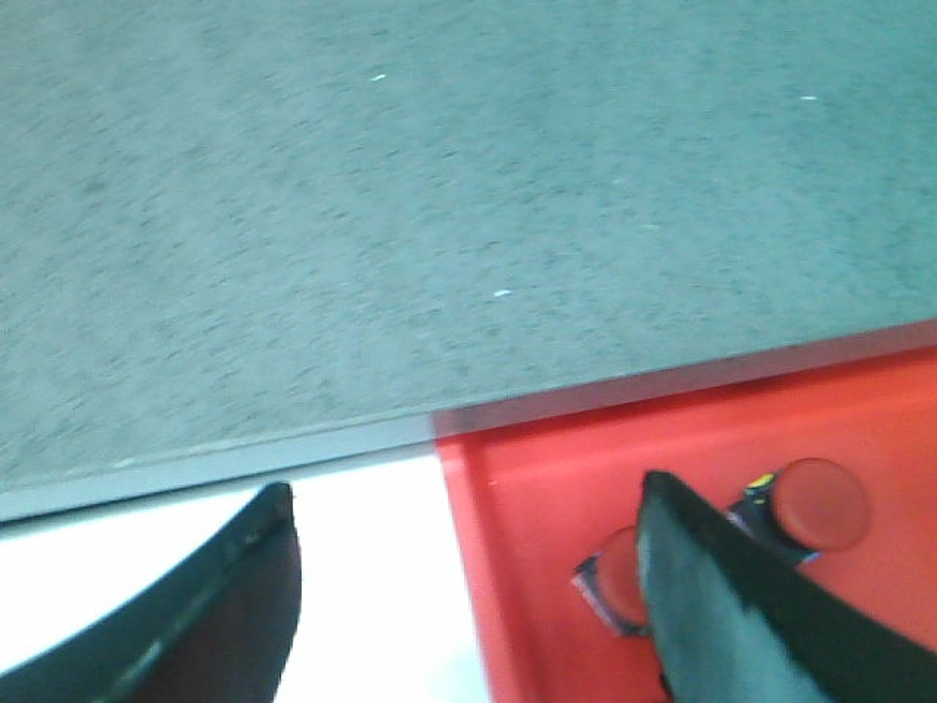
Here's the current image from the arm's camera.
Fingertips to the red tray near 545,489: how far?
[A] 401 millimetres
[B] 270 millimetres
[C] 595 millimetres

[B] 270 millimetres

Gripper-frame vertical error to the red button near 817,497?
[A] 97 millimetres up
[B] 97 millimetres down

[B] 97 millimetres down

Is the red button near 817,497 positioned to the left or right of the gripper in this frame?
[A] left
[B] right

[B] right

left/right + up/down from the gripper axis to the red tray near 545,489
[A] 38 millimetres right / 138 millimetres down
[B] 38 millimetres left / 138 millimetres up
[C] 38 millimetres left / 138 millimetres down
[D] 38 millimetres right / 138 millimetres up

[A] 38 millimetres right / 138 millimetres down

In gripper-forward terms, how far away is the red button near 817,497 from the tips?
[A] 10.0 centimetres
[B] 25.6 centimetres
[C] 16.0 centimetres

[C] 16.0 centimetres

